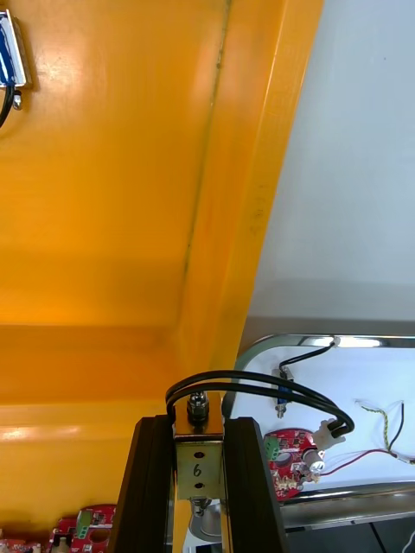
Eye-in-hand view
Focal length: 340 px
How far back from the lens is the spot at (316,225)?
A. 16.8cm
B. 24.2cm
B
What's the z-distance of the spot at (22,211) from the camera?
A. 10.7cm
B. 36.3cm
C. 19.7cm
C
Can you measure the spot at (218,226) to the spot at (244,343)?
A. 12.7cm
B. 7.7cm
C. 21.0cm
D. 4.7cm
A
Which has the larger distance to the camera, the spot at (218,226) or the spot at (103,243)?
A. the spot at (218,226)
B. the spot at (103,243)
B
camera to the spot at (244,343) distance pls
A. 16.0cm
B. 27.3cm
B
distance from camera to the spot at (269,22)?
A. 13.2cm
B. 6.4cm
C. 27.1cm
A
Work out how far the spot at (269,22) is from the spot at (103,243).
A. 14.6cm
B. 7.1cm
C. 3.4cm
A
Checking: how far is the spot at (316,225) from the spot at (22,211)?
A. 10.1cm
B. 2.8cm
C. 5.3cm
D. 19.3cm
D
